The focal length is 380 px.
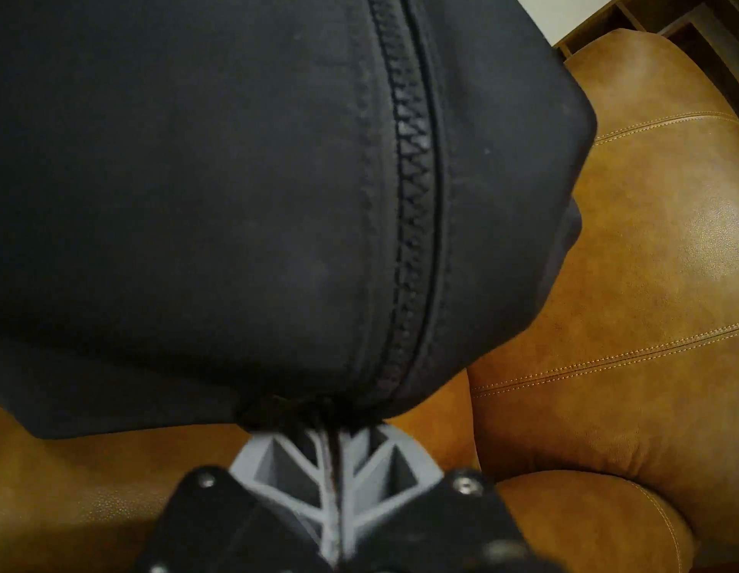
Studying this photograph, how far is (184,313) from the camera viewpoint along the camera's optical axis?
65 mm

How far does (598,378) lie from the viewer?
0.418 metres

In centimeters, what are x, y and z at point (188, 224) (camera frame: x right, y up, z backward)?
(-3.2, 1.1, -6.3)

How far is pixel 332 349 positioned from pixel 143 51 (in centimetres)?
6.6

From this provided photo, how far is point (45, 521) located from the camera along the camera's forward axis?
0.177m

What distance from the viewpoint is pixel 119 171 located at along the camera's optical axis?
57mm

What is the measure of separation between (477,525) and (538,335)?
44.2 cm

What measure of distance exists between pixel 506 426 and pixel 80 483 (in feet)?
1.477

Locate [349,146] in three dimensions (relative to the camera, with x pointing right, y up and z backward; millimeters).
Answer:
(-4, 26, -70)

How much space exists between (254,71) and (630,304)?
1.578 ft

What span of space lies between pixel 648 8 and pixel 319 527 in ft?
6.294

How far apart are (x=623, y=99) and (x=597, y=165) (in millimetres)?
126

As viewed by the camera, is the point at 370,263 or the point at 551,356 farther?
the point at 551,356

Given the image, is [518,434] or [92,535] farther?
[518,434]

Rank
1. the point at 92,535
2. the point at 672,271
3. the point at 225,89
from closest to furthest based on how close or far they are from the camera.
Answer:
the point at 225,89 < the point at 92,535 < the point at 672,271

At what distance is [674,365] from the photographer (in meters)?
0.381

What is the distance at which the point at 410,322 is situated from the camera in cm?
7.9

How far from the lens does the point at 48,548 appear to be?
0.173m

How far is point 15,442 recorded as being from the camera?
0.595 feet

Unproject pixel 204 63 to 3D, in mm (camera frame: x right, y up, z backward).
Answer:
(-29, 40, -62)

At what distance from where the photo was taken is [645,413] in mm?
390

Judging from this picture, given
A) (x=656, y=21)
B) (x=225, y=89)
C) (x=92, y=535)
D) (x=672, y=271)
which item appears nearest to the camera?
(x=225, y=89)

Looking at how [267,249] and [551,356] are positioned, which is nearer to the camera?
[267,249]
